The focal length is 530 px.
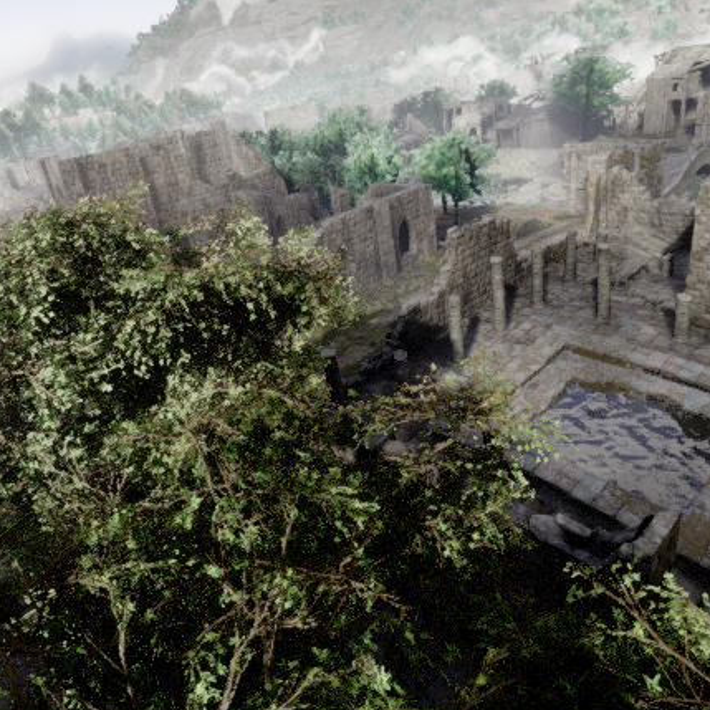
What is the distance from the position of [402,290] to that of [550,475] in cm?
2270

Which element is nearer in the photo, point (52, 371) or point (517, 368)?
point (52, 371)

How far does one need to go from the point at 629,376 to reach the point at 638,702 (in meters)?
19.6

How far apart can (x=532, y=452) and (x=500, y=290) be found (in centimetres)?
943

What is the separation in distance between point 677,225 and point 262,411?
35.1 meters

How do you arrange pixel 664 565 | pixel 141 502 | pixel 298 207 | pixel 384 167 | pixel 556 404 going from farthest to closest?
1. pixel 384 167
2. pixel 298 207
3. pixel 556 404
4. pixel 141 502
5. pixel 664 565

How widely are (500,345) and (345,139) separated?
42535 mm

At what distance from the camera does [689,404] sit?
20019 mm

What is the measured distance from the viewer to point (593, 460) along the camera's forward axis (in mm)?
18278

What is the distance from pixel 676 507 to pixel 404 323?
1294cm

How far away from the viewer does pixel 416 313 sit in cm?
2534

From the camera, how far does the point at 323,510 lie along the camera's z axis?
599 cm

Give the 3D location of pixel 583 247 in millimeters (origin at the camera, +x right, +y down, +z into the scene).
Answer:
(15421, -7335, 34791)

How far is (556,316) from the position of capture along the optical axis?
26.9 meters

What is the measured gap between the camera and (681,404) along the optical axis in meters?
20.1

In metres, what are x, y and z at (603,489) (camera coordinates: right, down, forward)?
(7.56, 4.00, 16.41)

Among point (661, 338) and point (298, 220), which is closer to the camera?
point (661, 338)

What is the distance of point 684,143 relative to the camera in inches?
2539

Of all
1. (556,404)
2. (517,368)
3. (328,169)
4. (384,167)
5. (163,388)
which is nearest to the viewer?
(163,388)

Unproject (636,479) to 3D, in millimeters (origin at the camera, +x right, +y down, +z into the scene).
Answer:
(9065, 3917, 17305)

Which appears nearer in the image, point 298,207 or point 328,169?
point 298,207

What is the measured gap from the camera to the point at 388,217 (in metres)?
38.5

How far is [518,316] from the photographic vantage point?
90.1 ft
